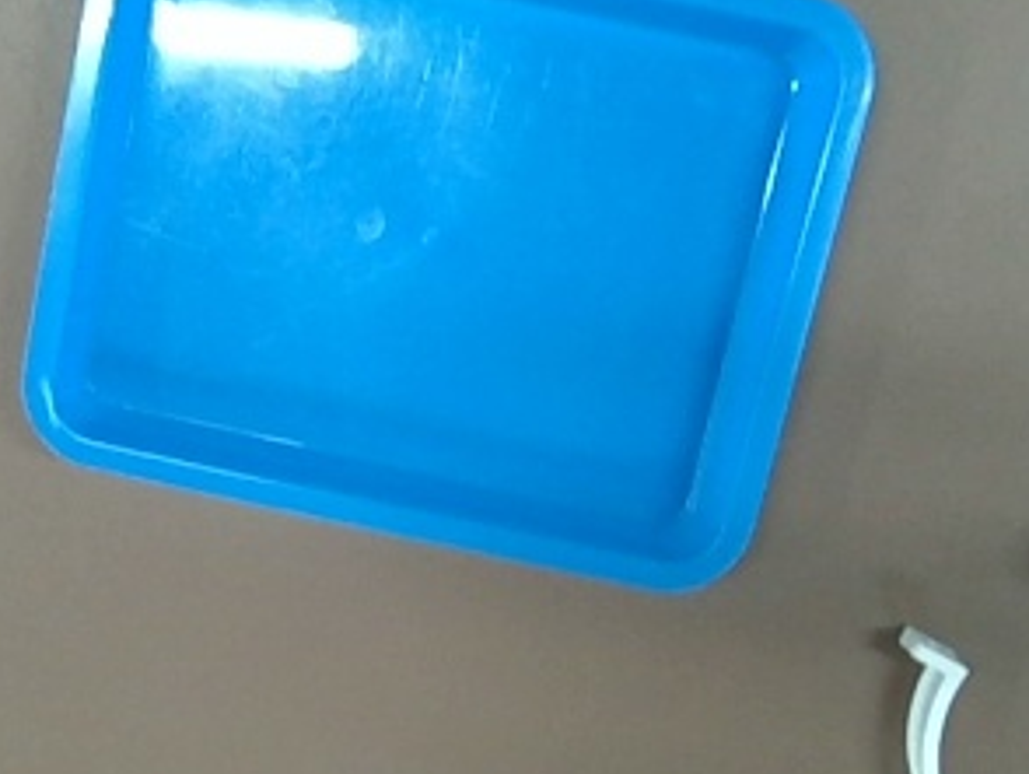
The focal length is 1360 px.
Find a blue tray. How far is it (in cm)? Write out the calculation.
Position in the image: (442, 215)
Opposite edges: (61, 150), (812, 307)
Apparent size = sqrt((812 - 61)^2 + (307 - 150)^2) = 767 px
Physical size: about 33.3 cm
Distance from the camera = focal length * physical size / apparent size = 1360 * 33.3 / 767 = 59.0 cm
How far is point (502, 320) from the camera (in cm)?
61.9
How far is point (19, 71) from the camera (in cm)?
61.4
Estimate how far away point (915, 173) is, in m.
0.594
